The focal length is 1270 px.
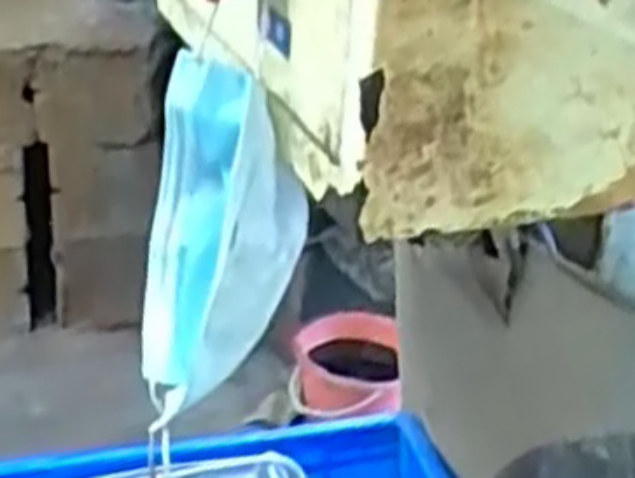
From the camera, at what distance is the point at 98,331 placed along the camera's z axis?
7.245 ft

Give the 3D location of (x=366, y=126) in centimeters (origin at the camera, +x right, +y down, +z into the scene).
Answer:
(1.8, -4.1, 46.4)

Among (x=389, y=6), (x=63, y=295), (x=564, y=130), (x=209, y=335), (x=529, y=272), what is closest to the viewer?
(x=389, y=6)

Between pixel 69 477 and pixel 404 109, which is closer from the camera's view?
pixel 404 109

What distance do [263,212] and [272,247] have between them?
0.057 ft

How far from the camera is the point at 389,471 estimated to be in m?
0.839

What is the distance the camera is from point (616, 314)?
61.8 cm

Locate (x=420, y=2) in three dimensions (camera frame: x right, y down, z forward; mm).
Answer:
(36, -83, 450)

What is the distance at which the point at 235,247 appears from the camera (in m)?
0.536

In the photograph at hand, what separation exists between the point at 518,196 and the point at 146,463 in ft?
1.205

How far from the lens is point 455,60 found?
0.463 meters

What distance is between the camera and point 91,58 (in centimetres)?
206.8

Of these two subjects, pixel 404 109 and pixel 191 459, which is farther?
pixel 191 459

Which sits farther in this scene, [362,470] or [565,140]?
[362,470]

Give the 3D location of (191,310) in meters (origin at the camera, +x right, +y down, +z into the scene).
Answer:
(-0.055, 0.032, 0.555)

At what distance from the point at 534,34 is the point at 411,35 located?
0.047 m

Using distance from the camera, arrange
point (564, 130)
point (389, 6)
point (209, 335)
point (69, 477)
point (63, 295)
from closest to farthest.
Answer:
1. point (389, 6)
2. point (564, 130)
3. point (209, 335)
4. point (69, 477)
5. point (63, 295)

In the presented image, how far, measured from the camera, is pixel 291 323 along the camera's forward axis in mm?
2056

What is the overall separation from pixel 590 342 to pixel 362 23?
244mm

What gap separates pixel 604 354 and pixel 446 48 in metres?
0.233

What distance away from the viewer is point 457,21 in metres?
0.457

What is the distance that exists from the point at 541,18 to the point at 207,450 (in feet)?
1.350

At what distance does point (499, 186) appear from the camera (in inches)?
19.55
